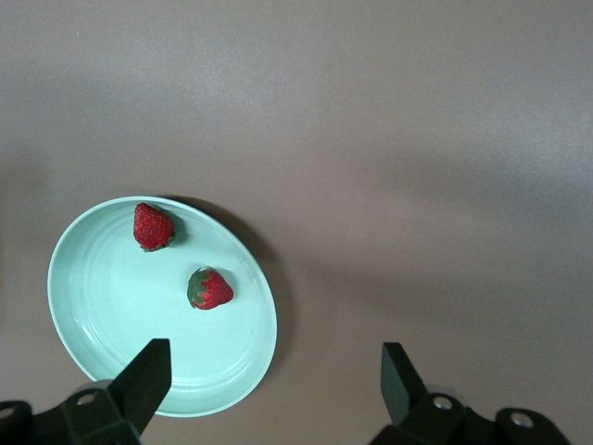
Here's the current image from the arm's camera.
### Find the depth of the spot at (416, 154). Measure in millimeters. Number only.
256

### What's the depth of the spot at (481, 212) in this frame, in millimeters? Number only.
260

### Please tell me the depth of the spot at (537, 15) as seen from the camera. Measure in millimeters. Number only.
224

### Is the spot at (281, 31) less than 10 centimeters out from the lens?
no

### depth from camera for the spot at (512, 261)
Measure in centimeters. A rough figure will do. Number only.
27

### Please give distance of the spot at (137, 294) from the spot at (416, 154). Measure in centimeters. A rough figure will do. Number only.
26

